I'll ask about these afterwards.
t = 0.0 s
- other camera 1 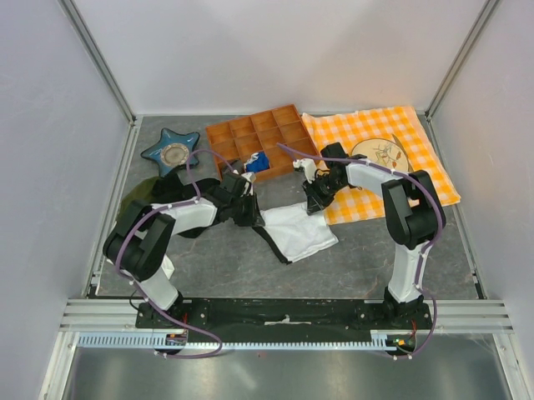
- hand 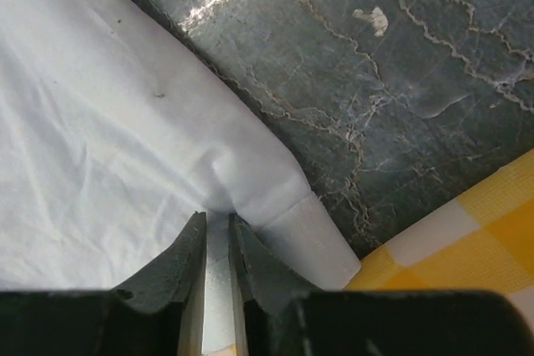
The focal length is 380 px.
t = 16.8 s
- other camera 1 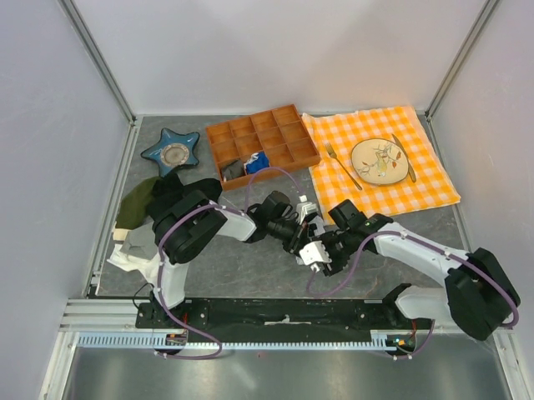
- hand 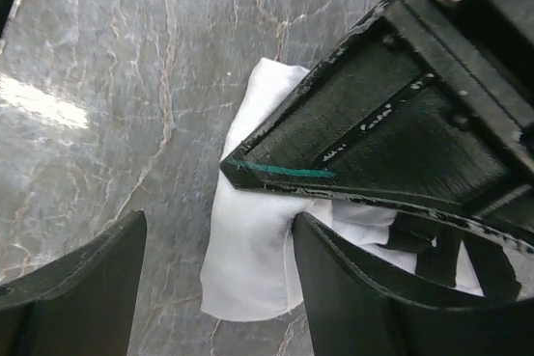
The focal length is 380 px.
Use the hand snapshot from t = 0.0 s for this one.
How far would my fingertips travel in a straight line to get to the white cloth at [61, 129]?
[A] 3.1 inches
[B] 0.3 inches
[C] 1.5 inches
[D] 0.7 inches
[A]
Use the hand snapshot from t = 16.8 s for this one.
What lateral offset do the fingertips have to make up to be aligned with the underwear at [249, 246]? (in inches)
right by 0.5 inches
